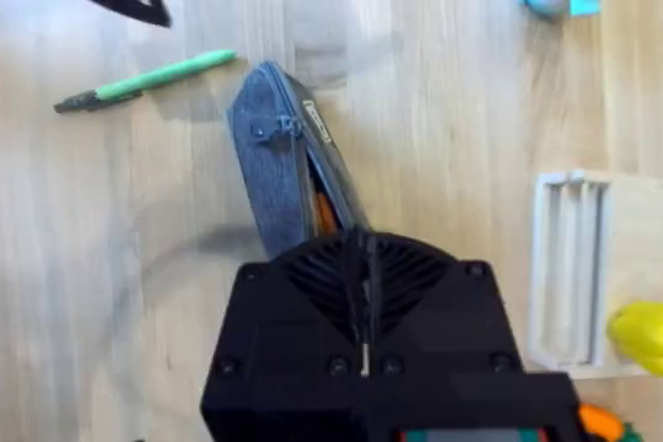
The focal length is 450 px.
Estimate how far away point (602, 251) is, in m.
0.411
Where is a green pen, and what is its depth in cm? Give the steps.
Position in the image: (125, 90)
Edges: (56, 111), (234, 55)
Size in the image = sqrt((234 - 56)^2 + (111 - 55)^2) = 187 px
True size: about 14.8 cm
Distance = focal length * true size / size in the image = 450 * 14.8 / 187 = 35.6 cm
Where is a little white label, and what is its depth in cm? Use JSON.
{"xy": [308, 103], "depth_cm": 34.4}
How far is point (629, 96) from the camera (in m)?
0.486
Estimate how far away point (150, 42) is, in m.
0.378
